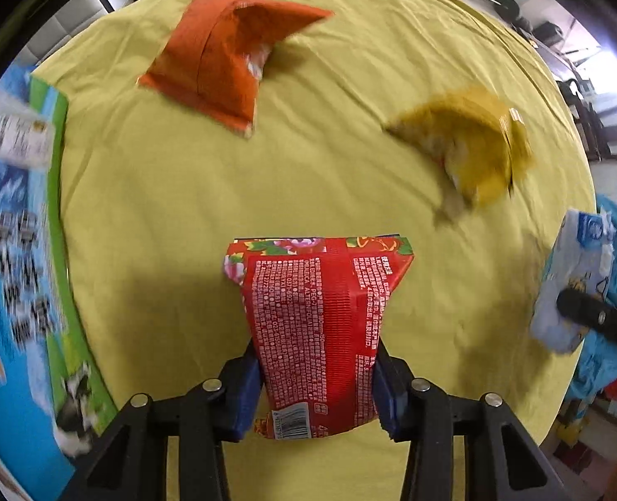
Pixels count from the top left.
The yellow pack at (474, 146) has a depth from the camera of 10.5 centimetres.
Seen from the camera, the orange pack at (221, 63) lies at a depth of 8.5 centimetres.
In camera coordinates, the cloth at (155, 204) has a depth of 11.2 centimetres.
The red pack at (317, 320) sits 8.4 centimetres from the camera.
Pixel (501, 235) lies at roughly 13.4 centimetres from the camera.
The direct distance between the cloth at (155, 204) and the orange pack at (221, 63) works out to 7.5 centimetres.
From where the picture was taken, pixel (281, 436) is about 9.1 centimetres away.
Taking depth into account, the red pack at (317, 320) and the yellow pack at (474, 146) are 11.7 centimetres apart.
